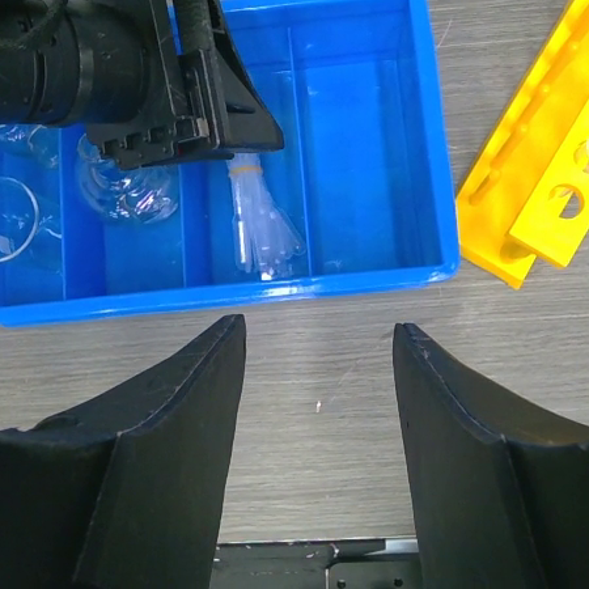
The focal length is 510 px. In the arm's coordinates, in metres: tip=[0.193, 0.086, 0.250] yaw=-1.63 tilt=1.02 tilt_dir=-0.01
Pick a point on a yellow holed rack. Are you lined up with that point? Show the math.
Yellow holed rack: pixel (570, 79)
Where the gripper would land if it went straight down: (346, 345)
Error right in the image ≈ 0.169 m
Error up in the image ≈ 0.199 m
Image right, in the arm's axes = (cos(yaw), sin(yaw)) = (cos(-1.63), sin(-1.63)) = (-0.059, -0.998)
Image up, in the arm's axes = (-sin(yaw), cos(yaw)) = (0.998, -0.059)
Move = error right · image right + error up · image up = 0.169 · (-0.059, -0.998) + 0.199 · (0.998, -0.059) = (0.189, -0.180) m
Goal = tip + move = (0.193, 0.086) + (0.189, -0.180) = (0.382, -0.094) m
Distance to move = √(0.189² + (-0.180)²) = 0.261 m
Lined up (within 0.02 m)? 0.261 ≥ 0.02, so no
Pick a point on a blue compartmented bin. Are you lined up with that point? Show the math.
Blue compartmented bin: pixel (338, 58)
Where the gripper would land if it went straight down: (346, 345)
Error right in the image ≈ -0.006 m
Error up in the image ≈ 0.219 m
Image right, in the arm's axes = (cos(yaw), sin(yaw)) = (cos(-1.63), sin(-1.63)) = (-0.059, -0.998)
Image up, in the arm's axes = (-sin(yaw), cos(yaw)) = (0.998, -0.059)
Move = error right · image right + error up · image up = -0.006 · (-0.059, -0.998) + 0.219 · (0.998, -0.059) = (0.219, -0.007) m
Goal = tip + move = (0.193, 0.086) + (0.219, -0.007) = (0.412, 0.079) m
Distance to move = √(0.219² + (-0.007)²) = 0.219 m
Lined up (within 0.02 m)? 0.219 ≥ 0.02, so no
